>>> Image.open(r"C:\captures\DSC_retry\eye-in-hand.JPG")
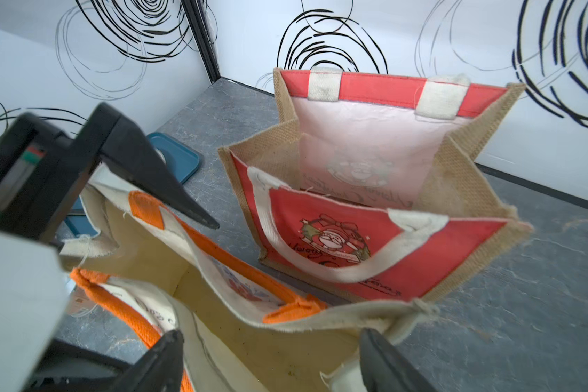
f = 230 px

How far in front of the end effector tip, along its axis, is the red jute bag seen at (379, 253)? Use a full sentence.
To be level with the red jute bag seen at (379, 253), the gripper must still advance 11.8 cm.

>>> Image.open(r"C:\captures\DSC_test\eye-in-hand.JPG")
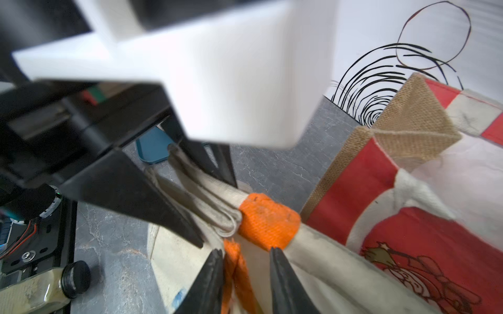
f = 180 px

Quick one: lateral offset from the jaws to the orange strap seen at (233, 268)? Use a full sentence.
The left/right gap between the gripper fingers and the orange strap seen at (233, 268) measures 0.7 cm left.

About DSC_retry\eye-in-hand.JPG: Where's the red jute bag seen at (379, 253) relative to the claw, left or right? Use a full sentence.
The side of the gripper that the red jute bag seen at (379, 253) is on is the right.

